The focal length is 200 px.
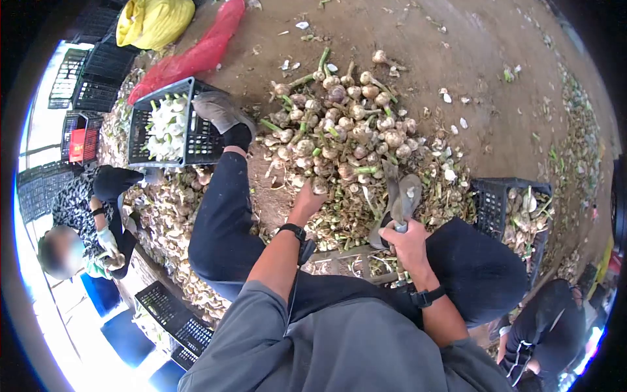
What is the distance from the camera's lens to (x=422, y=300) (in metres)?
0.326

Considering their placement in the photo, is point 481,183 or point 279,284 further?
point 481,183

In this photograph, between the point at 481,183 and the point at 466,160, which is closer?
the point at 481,183

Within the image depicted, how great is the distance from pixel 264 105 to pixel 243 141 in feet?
0.645

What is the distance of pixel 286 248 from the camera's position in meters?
0.397

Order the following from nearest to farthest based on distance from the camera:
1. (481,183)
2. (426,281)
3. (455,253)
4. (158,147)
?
(426,281) → (455,253) → (481,183) → (158,147)

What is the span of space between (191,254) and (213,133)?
0.472m

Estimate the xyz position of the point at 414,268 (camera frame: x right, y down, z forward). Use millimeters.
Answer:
(176, 119, 340)

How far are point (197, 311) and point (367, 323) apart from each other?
1.127 metres

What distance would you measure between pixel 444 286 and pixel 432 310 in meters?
0.055

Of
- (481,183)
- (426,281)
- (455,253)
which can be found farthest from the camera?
(481,183)

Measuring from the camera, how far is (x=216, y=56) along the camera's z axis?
0.636m

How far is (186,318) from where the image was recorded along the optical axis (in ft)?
2.753

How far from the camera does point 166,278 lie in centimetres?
91.6

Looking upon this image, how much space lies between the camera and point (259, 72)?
2.103 ft

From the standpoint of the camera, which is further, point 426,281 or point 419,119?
point 419,119

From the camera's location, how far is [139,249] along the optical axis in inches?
36.84

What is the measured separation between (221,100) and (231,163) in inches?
8.42

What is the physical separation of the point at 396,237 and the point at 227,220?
1.238ft

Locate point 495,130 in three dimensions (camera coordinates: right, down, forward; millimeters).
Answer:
(729, -314, 562)

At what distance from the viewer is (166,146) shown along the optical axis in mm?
578

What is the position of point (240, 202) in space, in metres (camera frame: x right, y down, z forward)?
(-0.211, -0.007, 0.492)

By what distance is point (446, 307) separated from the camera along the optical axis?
0.296m
